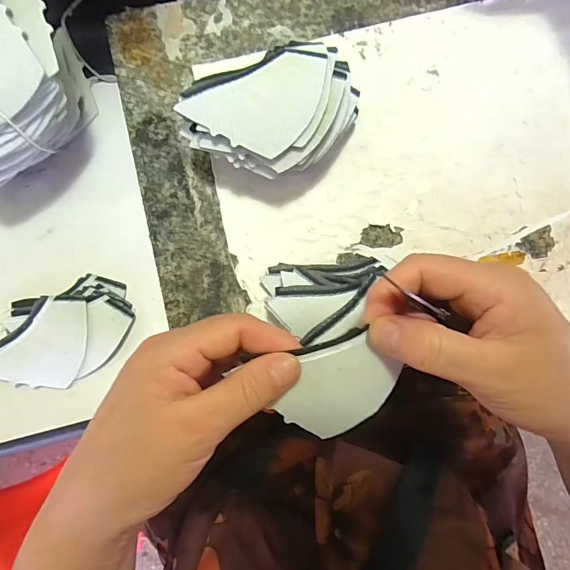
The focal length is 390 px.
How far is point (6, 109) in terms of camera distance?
0.23 metres

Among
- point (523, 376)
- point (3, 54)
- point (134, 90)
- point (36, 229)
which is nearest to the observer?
point (523, 376)

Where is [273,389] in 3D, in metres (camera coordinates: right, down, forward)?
(-0.006, 0.052, 0.193)

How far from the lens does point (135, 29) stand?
0.924 feet

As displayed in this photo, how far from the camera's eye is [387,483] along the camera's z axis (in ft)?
1.15

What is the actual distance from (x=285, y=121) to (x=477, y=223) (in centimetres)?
16.3

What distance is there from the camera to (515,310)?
0.575ft

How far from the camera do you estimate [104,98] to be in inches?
12.32

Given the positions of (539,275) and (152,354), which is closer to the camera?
(152,354)

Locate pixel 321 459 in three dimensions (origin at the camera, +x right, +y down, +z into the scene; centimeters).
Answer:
(3.4, 16.4, 36.3)

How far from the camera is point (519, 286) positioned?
0.18 m

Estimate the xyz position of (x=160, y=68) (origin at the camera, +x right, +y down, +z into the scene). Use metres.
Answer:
(-0.091, -0.159, 0.283)

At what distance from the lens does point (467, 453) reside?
1.275 ft

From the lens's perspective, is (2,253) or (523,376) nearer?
(523,376)

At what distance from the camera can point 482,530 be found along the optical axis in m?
0.31

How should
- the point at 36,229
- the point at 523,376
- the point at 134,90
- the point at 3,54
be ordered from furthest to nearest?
the point at 36,229, the point at 134,90, the point at 3,54, the point at 523,376

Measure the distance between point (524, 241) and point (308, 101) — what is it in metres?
0.19

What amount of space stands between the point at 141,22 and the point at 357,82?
0.17 m

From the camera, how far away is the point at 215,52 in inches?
11.20

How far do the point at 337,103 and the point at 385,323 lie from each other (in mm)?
144

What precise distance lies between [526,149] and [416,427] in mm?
284

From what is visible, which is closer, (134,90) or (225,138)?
(225,138)

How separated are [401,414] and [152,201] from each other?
1.085 feet
